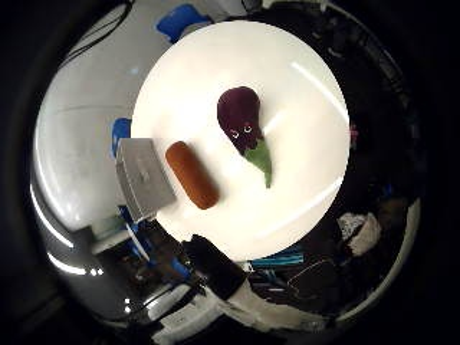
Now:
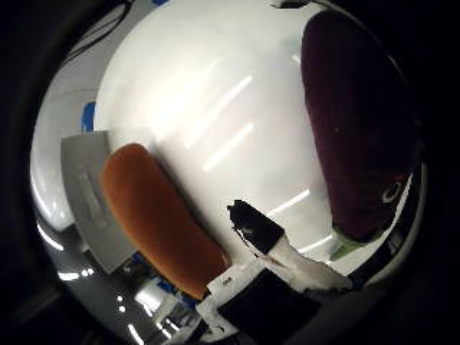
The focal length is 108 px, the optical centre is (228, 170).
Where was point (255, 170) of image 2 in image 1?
[220, 145]
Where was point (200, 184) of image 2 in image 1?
[205, 154]
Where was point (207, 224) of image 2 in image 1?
[208, 172]
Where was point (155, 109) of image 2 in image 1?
[188, 129]
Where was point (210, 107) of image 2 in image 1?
[207, 128]
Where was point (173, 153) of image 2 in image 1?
[196, 144]
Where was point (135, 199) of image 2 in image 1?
[184, 155]
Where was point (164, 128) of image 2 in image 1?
[192, 136]
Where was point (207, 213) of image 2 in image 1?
[208, 166]
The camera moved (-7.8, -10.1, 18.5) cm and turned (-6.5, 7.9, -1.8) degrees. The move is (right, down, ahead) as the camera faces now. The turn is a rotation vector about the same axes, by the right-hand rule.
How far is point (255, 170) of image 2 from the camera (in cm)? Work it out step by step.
Same point in image 1: (220, 145)
Lens distortion: small
Without the rotation = (220, 145) rotated by (6.5, -7.9, 1.8) degrees = (205, 131)
Disparity in x = 205 - 255 = -50 px
Pixels from centre = 205 - 228 = -23 px
Depth = (focal length · move right - pixels from centre · move ahead) / disparity = (108 · (-7.8) - (-23) · 18.5) / (-50) = (-842.4 - (-425.5)) / (-50) = -416.9 / (-50) = 8.3 cm
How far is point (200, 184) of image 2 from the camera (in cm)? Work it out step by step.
Same point in image 1: (205, 154)
Lens distortion: small
Without the rotation = (205, 154) rotated by (6.5, -7.9, 1.8) degrees = (189, 139)
Disparity in y = 139 - 184 = -45 px
Pixels from centre = 139 - 170 = -31 px
Depth = (focal length · move down - pixels from centre · move ahead) / disparity = (108 · (-10.1) - (-31) · 18.5) / (-45) = (-1090.8 - (-573.5)) / (-45) = -517.3 / (-45) = 11.5 cm
